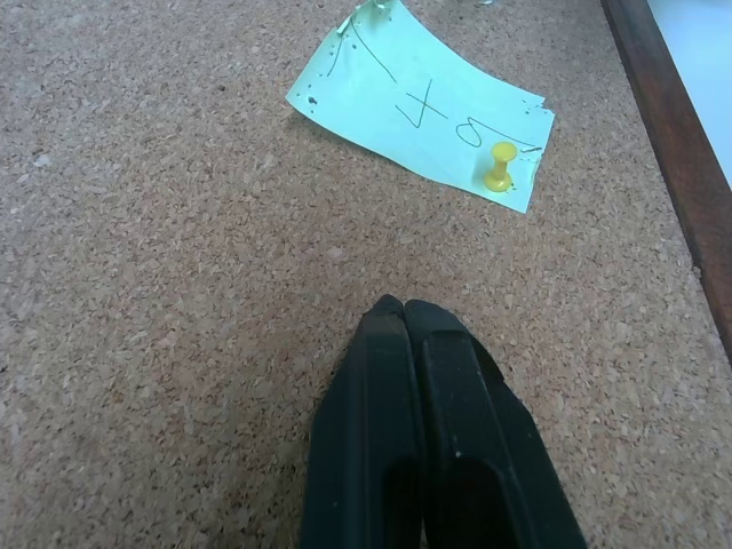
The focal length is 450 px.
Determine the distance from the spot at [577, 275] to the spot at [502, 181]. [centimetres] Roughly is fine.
about 3 cm
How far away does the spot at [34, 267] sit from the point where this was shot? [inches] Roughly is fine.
about 4 in
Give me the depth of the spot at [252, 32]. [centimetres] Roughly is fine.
about 15 cm
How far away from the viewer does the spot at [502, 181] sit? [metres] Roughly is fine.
about 0.13 m
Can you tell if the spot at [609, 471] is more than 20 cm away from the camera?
no
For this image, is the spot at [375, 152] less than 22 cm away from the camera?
yes
